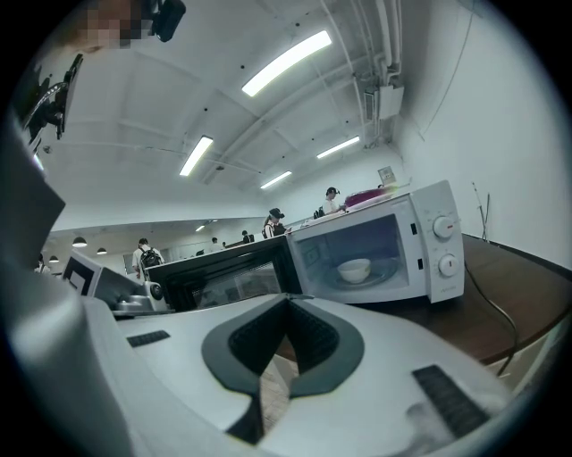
The camera is separated from point (185,309) by 0.2 meters.
Relative to the camera, point (189,203) sits at a depth of 3.4 meters.
The image puts point (392,166) at a depth of 3.3 meters.
Checking point (231,158) against point (390,312), the one with less depth is point (390,312).
